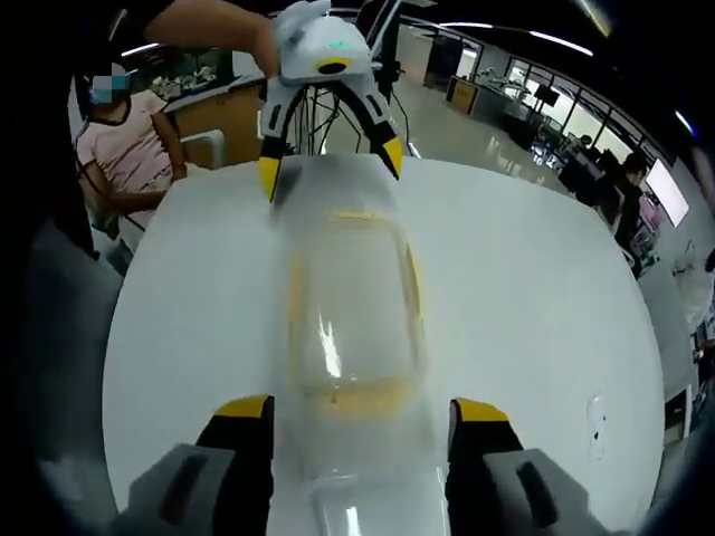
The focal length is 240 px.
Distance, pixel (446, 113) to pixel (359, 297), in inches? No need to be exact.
170 inches
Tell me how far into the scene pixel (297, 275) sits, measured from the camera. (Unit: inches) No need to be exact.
9 inches
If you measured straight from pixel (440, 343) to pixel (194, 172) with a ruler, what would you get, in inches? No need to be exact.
34 inches
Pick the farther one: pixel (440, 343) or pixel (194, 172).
Pixel (194, 172)
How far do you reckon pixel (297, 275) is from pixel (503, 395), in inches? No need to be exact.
9 inches
